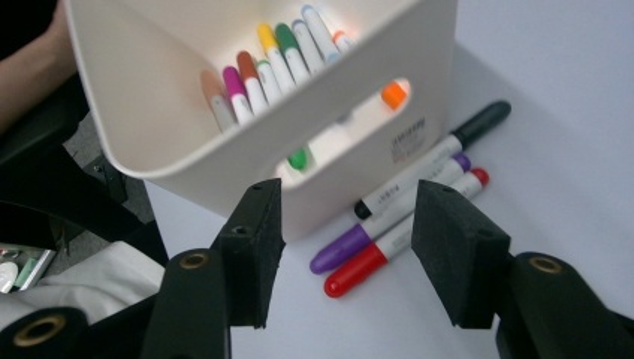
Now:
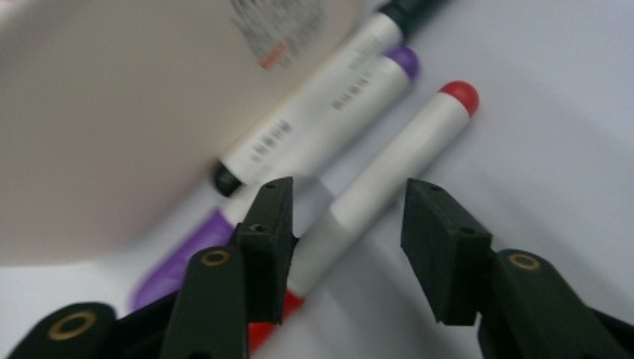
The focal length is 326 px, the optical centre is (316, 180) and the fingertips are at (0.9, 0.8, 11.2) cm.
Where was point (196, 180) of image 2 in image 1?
[347, 208]
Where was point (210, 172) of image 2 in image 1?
[354, 205]
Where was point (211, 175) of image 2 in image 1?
[354, 207]
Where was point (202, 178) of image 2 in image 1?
[349, 207]
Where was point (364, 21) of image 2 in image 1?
[442, 138]
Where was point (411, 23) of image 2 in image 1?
[468, 142]
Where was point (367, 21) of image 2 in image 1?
[444, 138]
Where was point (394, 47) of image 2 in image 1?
[457, 153]
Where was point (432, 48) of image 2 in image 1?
[478, 155]
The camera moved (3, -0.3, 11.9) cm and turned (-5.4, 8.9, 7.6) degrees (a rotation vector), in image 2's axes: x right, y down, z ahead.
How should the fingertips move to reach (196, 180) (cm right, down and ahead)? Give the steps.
Match in image 1: (347, 208)
Lens distortion: small
Corrected for the turn = (347, 208) rotated by (5.4, -8.9, -7.6) degrees = (298, 176)
Shift in x = 298 - 196 = 102 px
Pixels from centre = 298 - 316 = -18 px
Depth = (focal length * move right - pixels from centre * move ahead) / shift = (326 * 3 - (-18) * 11.9) / 102 = (978 - (-214.2)) / 102 = 1192.2 / 102 = 11.7 cm
Right of the camera = (x - centre x) * depth / focal length = (196 - 316) * 11.7 / 326 = -4.3 cm
Down from the camera = (y - centre y) * depth / focal length = (180 - 180) * 11.7 / 326 = 0.0 cm
Offset = (right, down, depth) - fingertips = (-4.3, 0.0, 11.7) - (0.9, 0.8, 11.2) = (-5.2, -0.8, 0.5) cm
Between the fingers? no
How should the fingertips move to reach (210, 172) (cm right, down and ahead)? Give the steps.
Match in image 1: (354, 205)
Lens distortion: small
Corrected for the turn = (354, 205) rotated by (5.4, -8.9, -7.6) degrees = (304, 172)
Shift in x = 304 - 210 = 94 px
Pixels from centre = 304 - 316 = -12 px
Depth = (focal length * move right - pixels from centre * move ahead) / shift = (326 * 3 - (-12) * 11.9) / 94 = (978 - (-142.8)) / 94 = 1120.8 / 94 = 11.9 cm
Right of the camera = (x - centre x) * depth / focal length = (210 - 316) * 11.9 / 326 = -3.9 cm
Down from the camera = (y - centre y) * depth / focal length = (172 - 180) * 11.9 / 326 = -0.3 cm
Offset = (right, down, depth) - fingertips = (-3.9, -0.3, 11.9) - (0.9, 0.8, 11.2) = (-4.8, -1.1, 0.7) cm
Between the fingers? maybe
